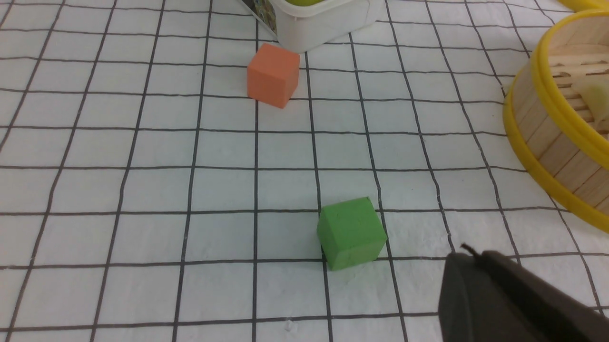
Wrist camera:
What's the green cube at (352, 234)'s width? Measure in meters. 0.045 m
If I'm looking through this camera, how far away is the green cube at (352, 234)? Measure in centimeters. 28.0 cm
